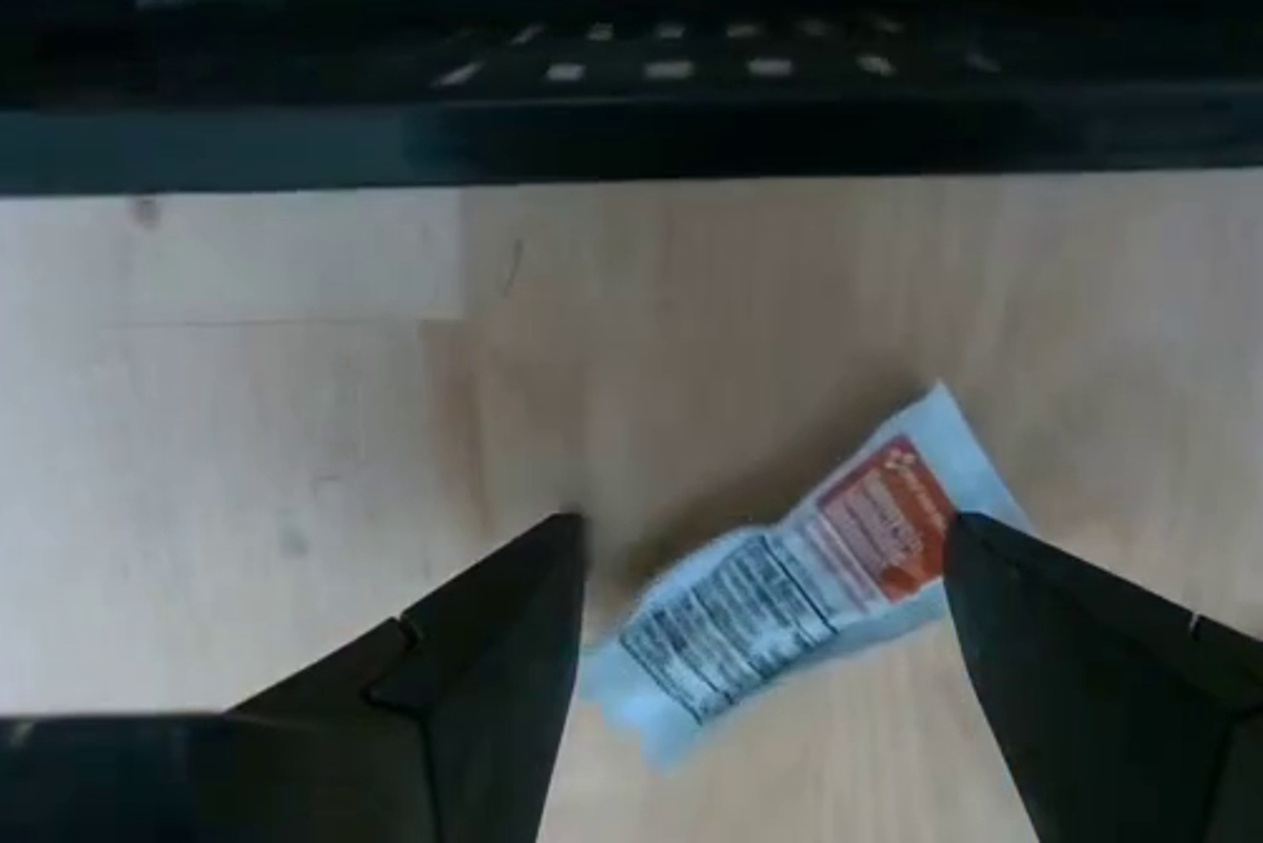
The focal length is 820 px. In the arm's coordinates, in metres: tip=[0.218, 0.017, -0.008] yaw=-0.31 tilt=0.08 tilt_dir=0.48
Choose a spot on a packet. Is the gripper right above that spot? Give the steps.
Packet: at (811, 587)
Where the gripper would land: (761, 540)
Gap right in the picture ≈ 0.006 m
Gap up in the picture ≈ -0.005 m
Picture right, in the arm's axes = (cos(yaw), sin(yaw)) = (cos(-0.31), sin(-0.31)) = (0.952, -0.305)
Picture up, in the arm's axes = (-sin(yaw), cos(yaw)) = (0.305, 0.952)
Move = gap right · picture right + gap up · picture up = 0.006 · (0.952, -0.305) + (-0.005) · (0.305, 0.952) = (0.004, -0.007) m
Goal = tip + move = (0.218, 0.017) + (0.004, -0.007) = (0.222, 0.010) m
Length of the move = √(0.004² + (-0.007)²) = 0.008 m
Lined up (within 0.02 m)? 0.008 < 0.02, so yes
